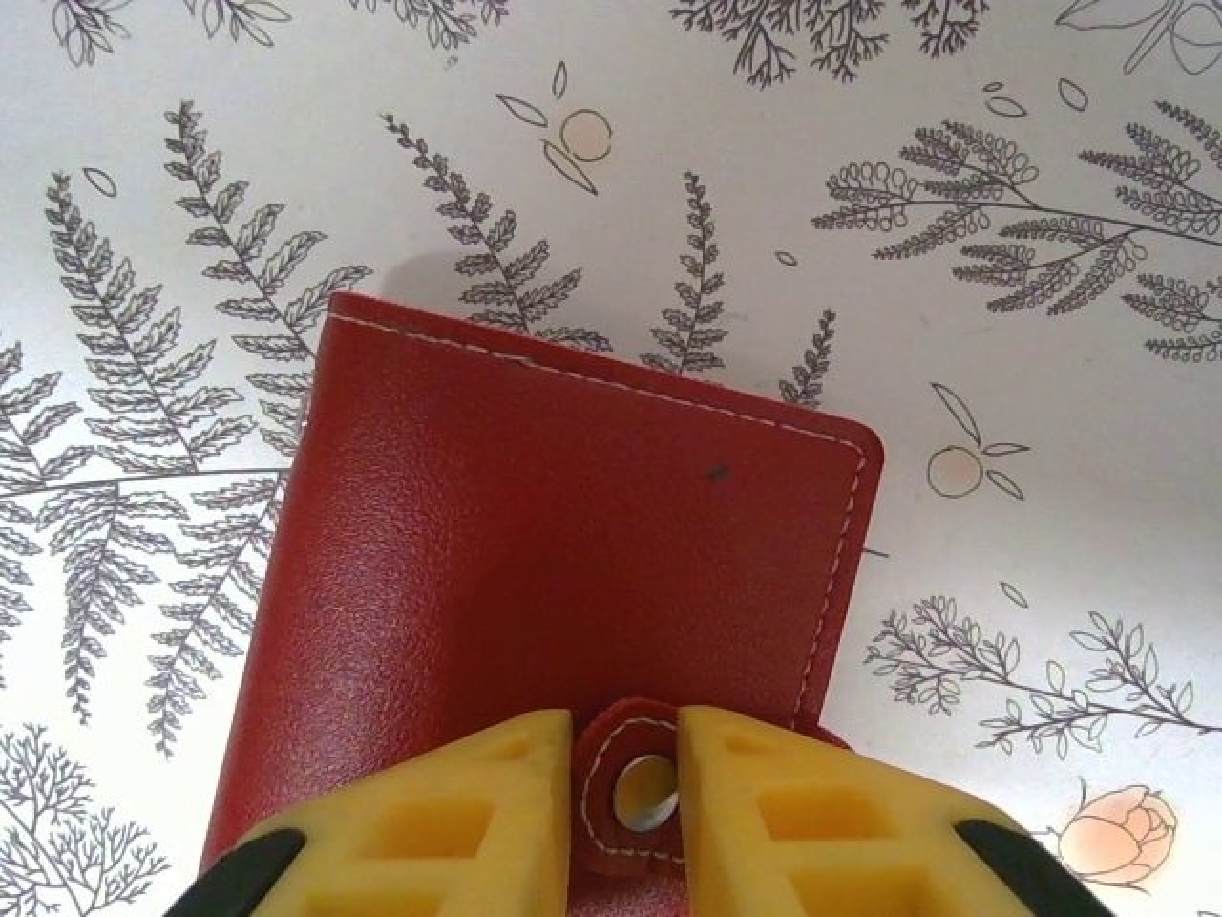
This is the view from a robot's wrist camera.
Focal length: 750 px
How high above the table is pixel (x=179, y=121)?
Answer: 0.0 centimeters
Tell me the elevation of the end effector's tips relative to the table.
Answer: 1.8 centimeters
